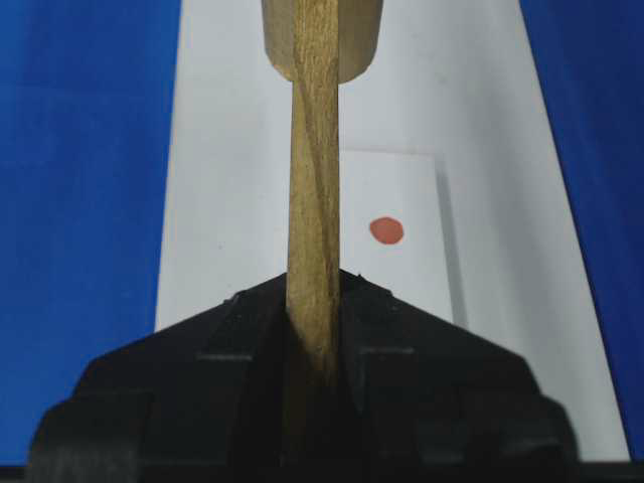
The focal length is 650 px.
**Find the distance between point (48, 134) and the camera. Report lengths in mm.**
353 millimetres

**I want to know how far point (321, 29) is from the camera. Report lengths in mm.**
134 millimetres

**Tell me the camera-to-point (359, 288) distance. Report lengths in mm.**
125 millimetres

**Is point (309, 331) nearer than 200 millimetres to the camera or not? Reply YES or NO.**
YES

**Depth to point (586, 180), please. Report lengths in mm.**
382 millimetres

